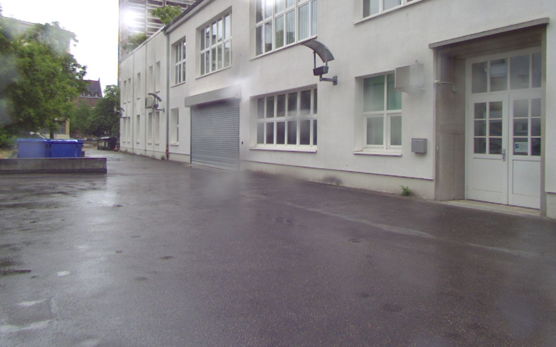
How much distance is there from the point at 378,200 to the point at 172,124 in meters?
20.1

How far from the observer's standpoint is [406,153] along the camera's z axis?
1099 cm

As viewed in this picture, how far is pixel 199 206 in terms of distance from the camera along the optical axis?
9.16 m

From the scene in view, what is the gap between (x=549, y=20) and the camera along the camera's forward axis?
796cm

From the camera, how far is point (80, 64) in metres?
50.3

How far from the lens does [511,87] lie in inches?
378

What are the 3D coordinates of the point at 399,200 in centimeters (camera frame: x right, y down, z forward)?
(277, 57, 1022)

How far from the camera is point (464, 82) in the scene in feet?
33.9

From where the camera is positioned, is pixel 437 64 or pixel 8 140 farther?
pixel 8 140

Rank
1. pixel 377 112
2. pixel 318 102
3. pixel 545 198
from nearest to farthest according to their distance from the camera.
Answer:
1. pixel 545 198
2. pixel 377 112
3. pixel 318 102

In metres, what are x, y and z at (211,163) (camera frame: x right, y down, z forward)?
(-3.41, -0.53, 21.71)

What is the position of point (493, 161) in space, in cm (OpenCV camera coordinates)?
(477, -28, 1005)

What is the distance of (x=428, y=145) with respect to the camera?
10.3m

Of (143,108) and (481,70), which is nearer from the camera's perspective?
(481,70)

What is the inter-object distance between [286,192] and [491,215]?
4.95 metres

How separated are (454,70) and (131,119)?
31.5 m

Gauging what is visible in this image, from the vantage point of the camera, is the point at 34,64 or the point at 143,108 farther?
the point at 143,108

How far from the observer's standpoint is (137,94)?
3512 centimetres

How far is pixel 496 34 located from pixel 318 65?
18.9 ft

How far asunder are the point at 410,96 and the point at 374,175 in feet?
7.71

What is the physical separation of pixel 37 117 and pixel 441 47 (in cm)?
2081

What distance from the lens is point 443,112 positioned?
33.3 ft

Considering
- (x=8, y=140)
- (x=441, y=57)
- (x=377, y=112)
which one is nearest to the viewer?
(x=441, y=57)
